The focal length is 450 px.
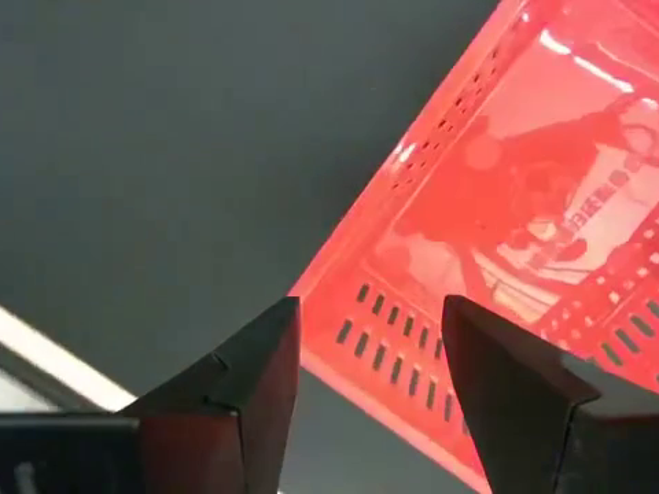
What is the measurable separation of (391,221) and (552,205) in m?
0.059

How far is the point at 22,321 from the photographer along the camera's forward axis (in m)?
0.229

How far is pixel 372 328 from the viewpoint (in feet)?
0.536

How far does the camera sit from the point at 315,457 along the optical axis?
0.714 feet

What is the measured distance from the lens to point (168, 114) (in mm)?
179

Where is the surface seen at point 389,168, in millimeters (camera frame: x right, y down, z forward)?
(15, -20, 116)

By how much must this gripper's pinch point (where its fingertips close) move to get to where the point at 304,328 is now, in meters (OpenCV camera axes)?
(-0.021, 0.007, 0.032)

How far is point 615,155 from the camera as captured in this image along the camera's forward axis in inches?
5.98

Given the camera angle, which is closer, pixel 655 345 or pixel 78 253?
pixel 655 345

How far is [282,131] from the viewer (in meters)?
0.171

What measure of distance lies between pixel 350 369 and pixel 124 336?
0.430 feet

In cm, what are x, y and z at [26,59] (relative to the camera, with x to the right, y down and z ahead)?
(-12.3, -7.6, 18.4)

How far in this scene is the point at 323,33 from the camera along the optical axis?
0.158 m

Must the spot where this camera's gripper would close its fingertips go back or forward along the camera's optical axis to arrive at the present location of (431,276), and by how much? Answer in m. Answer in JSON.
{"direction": "forward", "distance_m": 0.070}

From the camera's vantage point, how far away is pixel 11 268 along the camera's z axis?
0.219 metres

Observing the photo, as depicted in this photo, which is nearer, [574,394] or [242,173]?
[574,394]

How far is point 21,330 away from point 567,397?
25.3 centimetres

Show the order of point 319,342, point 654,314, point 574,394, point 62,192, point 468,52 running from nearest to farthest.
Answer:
point 574,394, point 468,52, point 319,342, point 654,314, point 62,192

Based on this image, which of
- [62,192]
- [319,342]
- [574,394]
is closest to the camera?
[574,394]

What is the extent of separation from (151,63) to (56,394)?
0.580ft

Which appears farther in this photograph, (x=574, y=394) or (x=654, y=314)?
(x=654, y=314)

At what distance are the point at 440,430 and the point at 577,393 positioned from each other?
8.7 cm

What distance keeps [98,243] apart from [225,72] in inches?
3.87

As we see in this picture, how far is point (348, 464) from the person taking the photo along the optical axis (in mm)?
215

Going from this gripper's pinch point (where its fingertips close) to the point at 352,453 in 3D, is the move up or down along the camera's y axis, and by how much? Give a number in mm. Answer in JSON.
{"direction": "down", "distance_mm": 79}

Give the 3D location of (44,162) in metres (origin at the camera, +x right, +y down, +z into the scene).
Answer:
(-0.124, -0.037, 0.197)

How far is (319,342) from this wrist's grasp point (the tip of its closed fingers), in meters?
0.038
